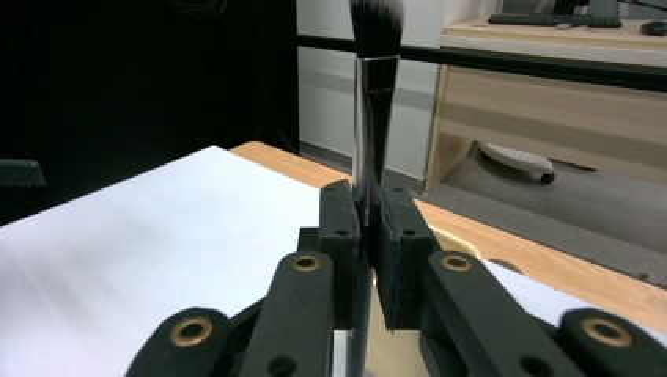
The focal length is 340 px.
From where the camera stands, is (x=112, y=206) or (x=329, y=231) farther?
(x=112, y=206)

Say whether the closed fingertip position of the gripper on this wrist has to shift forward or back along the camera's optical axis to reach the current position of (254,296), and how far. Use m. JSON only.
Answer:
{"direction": "forward", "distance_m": 0.241}

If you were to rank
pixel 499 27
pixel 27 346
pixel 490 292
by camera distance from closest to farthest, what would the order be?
pixel 490 292, pixel 27 346, pixel 499 27

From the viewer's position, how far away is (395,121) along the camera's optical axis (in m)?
1.579

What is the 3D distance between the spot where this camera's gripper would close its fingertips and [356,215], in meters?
0.024

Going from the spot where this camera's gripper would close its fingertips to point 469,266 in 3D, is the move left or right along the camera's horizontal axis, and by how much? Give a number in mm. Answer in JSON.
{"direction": "right", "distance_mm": 19}

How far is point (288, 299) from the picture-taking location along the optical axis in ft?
0.197

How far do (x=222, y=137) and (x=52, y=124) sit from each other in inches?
25.99

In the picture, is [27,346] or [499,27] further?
[499,27]

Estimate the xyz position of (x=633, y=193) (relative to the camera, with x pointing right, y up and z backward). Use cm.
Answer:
(142.3, -2.9, -160.8)

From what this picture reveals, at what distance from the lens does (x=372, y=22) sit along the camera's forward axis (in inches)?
2.84

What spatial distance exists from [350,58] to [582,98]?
0.933 meters

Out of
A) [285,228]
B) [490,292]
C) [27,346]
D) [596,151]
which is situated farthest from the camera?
[596,151]

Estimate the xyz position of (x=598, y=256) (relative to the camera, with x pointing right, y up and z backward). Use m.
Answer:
(0.983, -0.255, -1.254)

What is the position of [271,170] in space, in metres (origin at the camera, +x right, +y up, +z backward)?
(-0.105, 0.030, -0.588)

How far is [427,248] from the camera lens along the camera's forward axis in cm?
7.7

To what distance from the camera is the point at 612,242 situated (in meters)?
1.318

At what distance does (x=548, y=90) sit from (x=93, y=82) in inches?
60.57

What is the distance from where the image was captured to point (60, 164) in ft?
3.689

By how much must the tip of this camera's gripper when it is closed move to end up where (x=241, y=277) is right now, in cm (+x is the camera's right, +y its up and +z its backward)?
(-10.9, -9.2, -26.4)

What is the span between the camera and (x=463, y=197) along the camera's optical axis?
161.4 cm

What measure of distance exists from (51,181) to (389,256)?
1400 millimetres

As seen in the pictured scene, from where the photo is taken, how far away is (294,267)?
69 mm

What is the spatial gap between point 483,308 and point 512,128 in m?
1.430

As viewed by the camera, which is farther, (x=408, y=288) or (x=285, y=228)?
(x=285, y=228)

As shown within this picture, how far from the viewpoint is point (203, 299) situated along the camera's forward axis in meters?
0.350

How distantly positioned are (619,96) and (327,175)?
1034 millimetres
